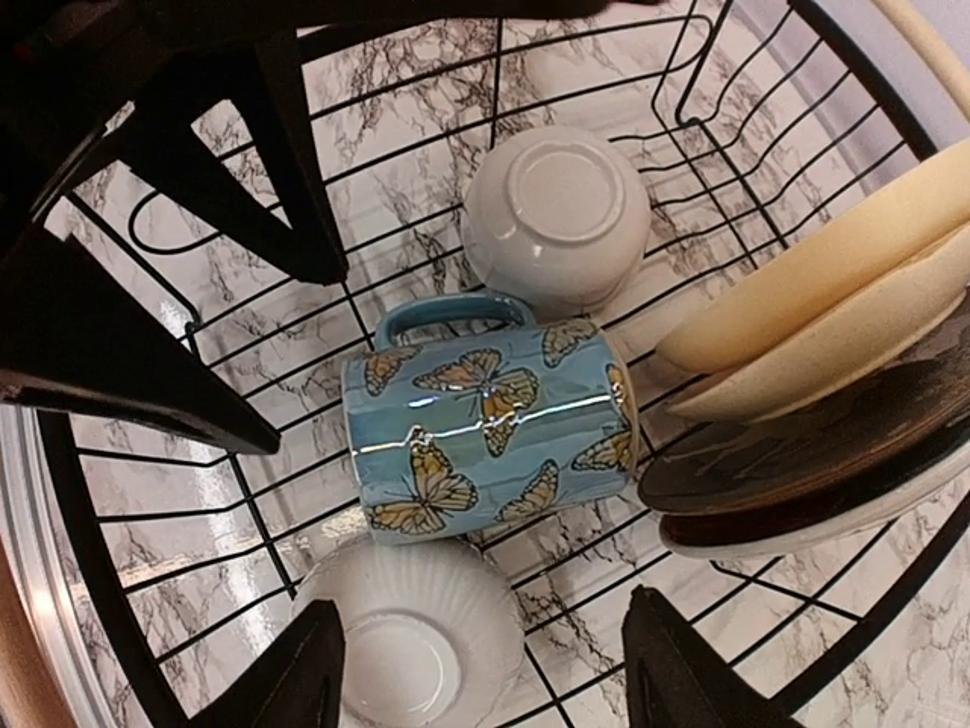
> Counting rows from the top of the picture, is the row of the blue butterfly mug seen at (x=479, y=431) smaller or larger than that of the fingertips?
Smaller
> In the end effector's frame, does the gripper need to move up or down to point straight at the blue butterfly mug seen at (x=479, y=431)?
Down
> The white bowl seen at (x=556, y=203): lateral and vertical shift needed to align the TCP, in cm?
Right 4.0 cm, up 4.6 cm
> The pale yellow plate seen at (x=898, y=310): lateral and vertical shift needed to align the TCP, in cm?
Right 13.7 cm, up 4.4 cm
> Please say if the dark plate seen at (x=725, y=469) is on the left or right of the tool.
Right
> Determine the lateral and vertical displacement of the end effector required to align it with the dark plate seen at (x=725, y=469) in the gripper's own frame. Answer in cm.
Right 9.7 cm, down 3.4 cm
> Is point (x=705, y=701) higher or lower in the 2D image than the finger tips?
Lower
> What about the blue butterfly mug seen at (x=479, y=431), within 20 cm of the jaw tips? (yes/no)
Yes
